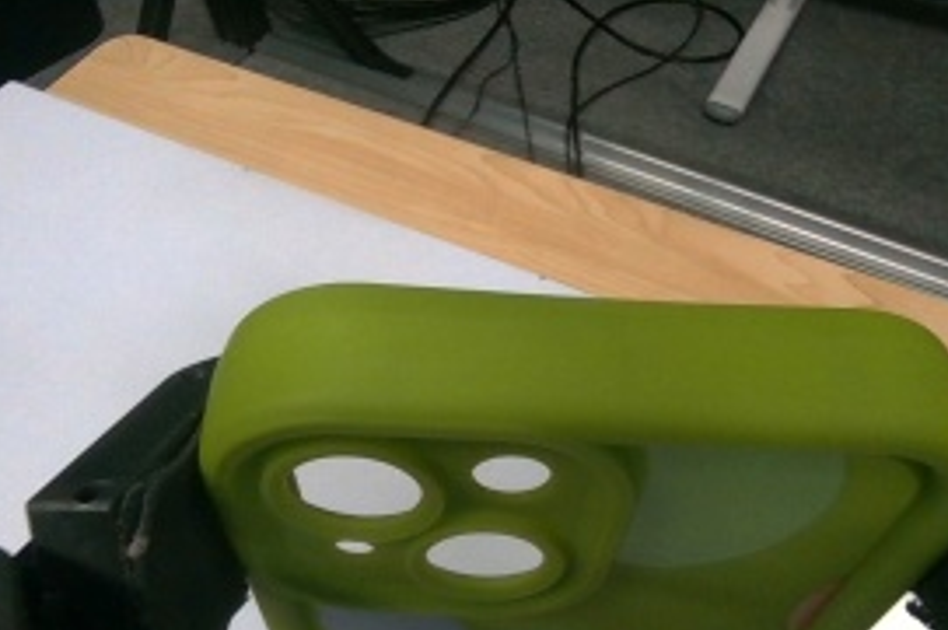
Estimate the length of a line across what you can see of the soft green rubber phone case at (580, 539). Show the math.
Actual size ≈ 7.2 cm
Endpoints: (225, 521), (934, 558)
Size in pixels = sqrt((934 - 225)^2 + (558 - 521)^2) = 710 px
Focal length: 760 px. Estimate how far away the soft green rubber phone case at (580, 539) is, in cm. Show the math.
Distance = focal length * actual size / size in pixels = 760 * 7.2 / 710 = 7.7 cm
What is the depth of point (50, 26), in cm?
129.4
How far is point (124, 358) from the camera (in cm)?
39.2
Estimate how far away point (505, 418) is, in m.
0.064
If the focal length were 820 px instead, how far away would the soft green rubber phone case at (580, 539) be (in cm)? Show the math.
Distance = focal length * actual size / size in pixels = 820 * 7.2 / 710 = 8.3 cm
